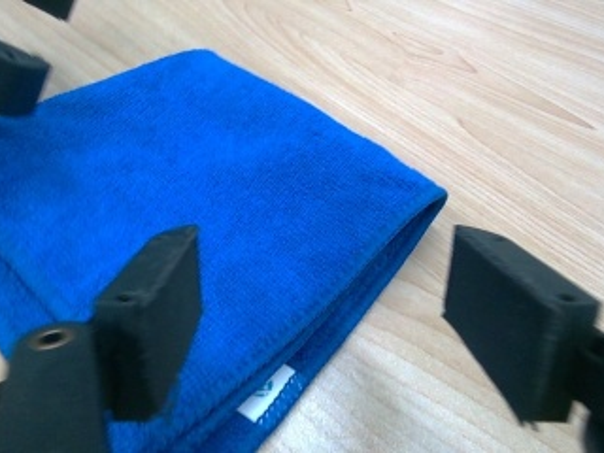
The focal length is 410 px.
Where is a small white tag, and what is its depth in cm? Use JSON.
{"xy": [255, 404], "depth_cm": 12.7}
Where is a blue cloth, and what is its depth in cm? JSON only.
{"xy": [178, 146], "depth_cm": 17.8}
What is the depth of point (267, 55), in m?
0.25
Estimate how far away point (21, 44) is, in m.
0.25
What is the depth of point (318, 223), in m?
0.15
